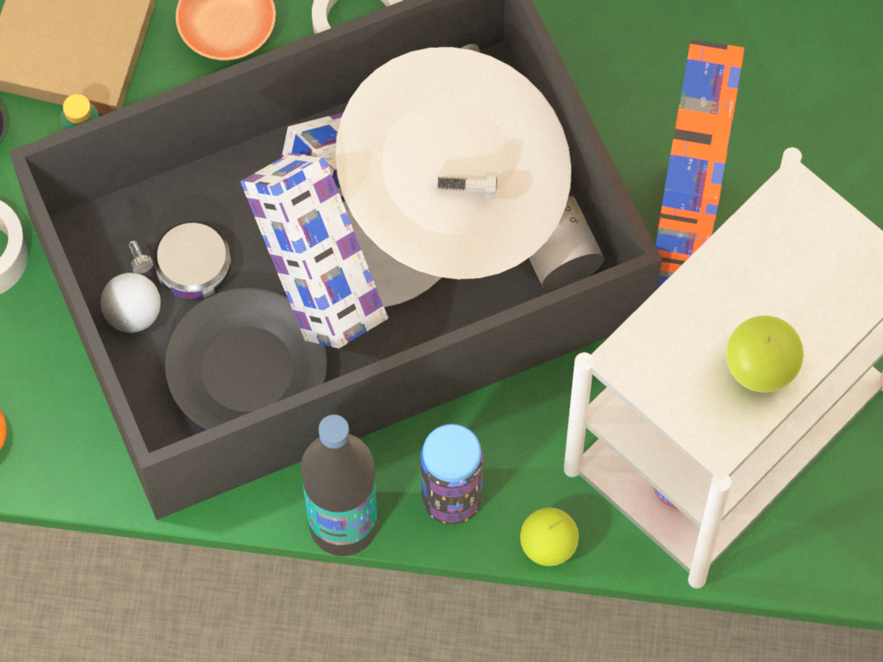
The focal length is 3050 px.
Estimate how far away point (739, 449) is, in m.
3.03
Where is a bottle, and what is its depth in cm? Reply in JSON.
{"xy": [339, 490], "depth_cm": 314.4}
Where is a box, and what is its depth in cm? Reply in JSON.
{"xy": [314, 249], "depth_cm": 327.9}
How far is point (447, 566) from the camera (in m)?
3.32
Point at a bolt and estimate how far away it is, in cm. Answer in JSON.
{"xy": [471, 184], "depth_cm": 333.8}
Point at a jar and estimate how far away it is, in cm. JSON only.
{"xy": [452, 474], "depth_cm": 320.1}
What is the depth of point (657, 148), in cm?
351.1
